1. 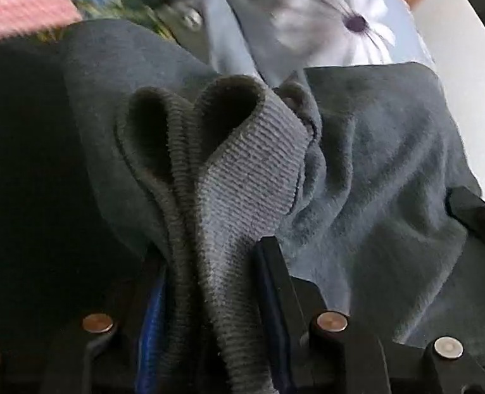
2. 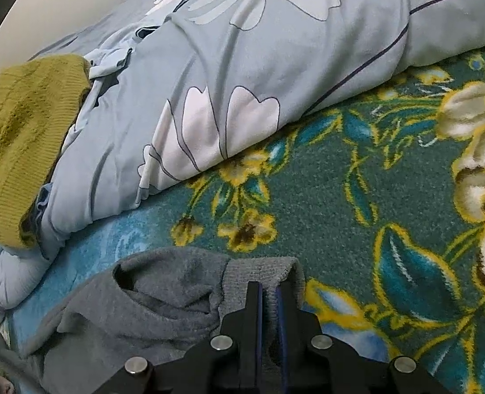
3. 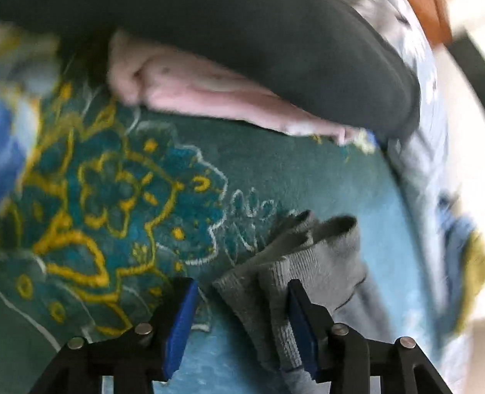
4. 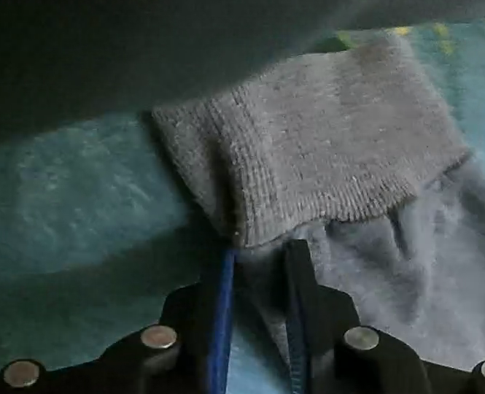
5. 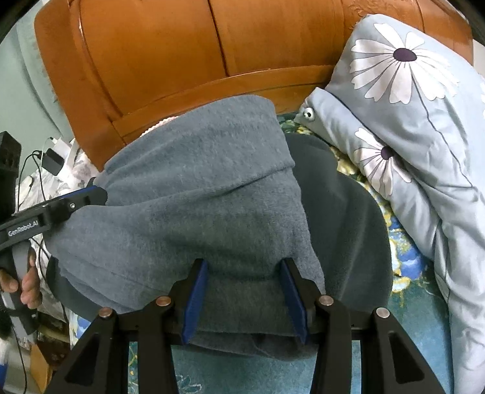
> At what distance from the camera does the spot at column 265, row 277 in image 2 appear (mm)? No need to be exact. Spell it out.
One hundred twenty-three millimetres.
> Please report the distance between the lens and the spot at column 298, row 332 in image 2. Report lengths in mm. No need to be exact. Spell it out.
Eighty-two millimetres.
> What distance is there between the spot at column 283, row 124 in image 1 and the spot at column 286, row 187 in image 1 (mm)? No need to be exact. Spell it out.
Twenty-one millimetres.
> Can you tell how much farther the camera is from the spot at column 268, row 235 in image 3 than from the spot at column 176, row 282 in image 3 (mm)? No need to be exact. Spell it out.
Thirty-nine millimetres.
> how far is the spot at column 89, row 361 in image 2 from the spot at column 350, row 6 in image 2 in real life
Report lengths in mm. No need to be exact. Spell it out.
Three hundred twenty-seven millimetres.
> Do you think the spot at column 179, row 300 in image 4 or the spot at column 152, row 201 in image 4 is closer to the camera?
The spot at column 179, row 300 in image 4.
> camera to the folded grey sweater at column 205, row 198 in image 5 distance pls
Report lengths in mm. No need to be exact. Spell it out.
One hundred sixteen millimetres.
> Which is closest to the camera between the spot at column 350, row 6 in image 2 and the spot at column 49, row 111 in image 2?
The spot at column 350, row 6 in image 2.
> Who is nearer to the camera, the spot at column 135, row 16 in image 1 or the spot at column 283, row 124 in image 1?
The spot at column 283, row 124 in image 1.
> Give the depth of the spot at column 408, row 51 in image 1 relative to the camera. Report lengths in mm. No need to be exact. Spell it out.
Seven hundred eighteen millimetres.
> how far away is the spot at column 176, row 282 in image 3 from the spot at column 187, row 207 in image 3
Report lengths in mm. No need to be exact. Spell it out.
Forty-one millimetres.
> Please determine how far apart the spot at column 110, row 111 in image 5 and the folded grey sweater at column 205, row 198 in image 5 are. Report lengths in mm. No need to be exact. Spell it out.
Four hundred thirty-two millimetres.
